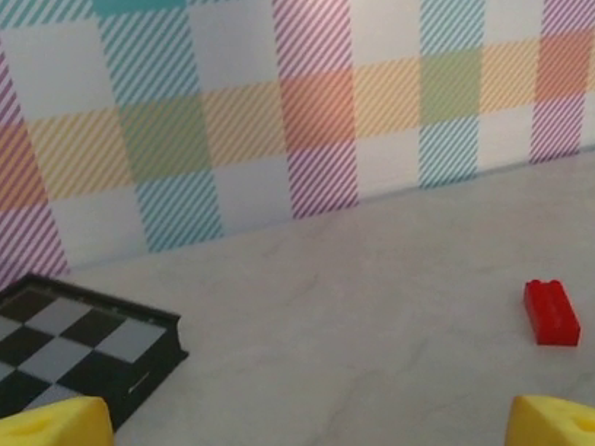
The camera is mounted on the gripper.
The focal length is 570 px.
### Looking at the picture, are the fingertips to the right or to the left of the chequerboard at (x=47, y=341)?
Right.

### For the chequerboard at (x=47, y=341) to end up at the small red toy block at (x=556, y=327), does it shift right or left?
Right.

